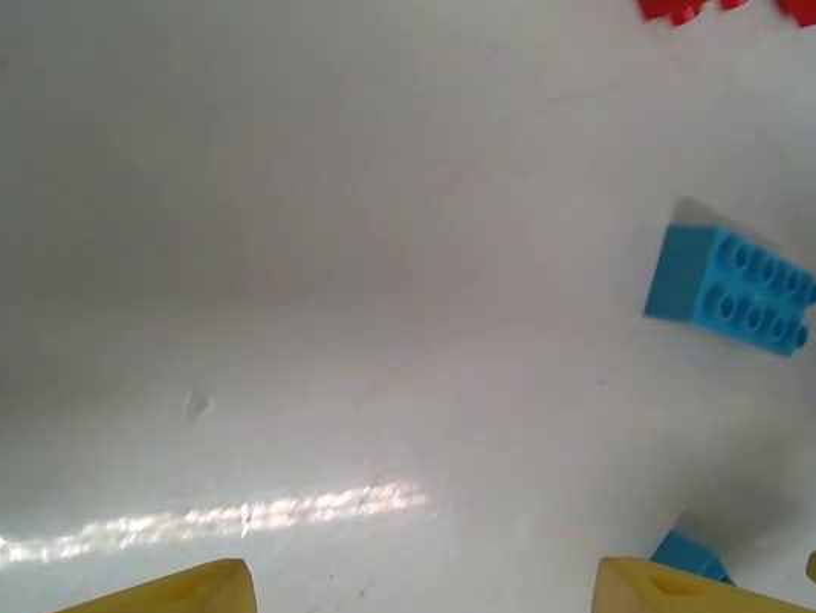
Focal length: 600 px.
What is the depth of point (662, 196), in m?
0.196
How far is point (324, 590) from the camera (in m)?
0.161
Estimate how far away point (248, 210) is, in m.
0.132
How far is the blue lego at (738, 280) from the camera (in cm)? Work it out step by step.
Physical size ≈ 3.0 cm
Opposite edges: (723, 334), (750, 242)
Size in the image = √((750 - 723)² + (334 - 242)²) = 96 px
Depth = focal length · physical size / size in the image = 600 · 3.0 / 96 = 18.8 cm
